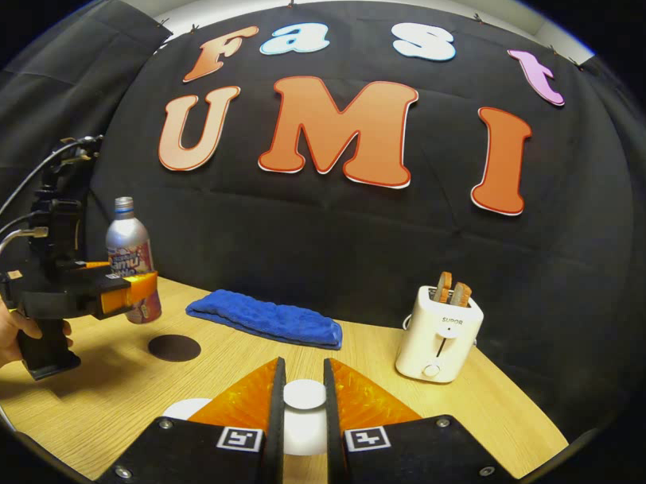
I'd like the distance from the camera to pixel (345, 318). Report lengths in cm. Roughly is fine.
Looks like 64 centimeters.
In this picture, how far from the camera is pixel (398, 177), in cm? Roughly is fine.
That's 54 centimeters.
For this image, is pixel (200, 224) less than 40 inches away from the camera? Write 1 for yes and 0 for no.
1
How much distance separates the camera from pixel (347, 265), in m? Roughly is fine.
Maybe 0.61 meters.
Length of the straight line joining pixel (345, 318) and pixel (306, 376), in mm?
Close to 275 millimeters.
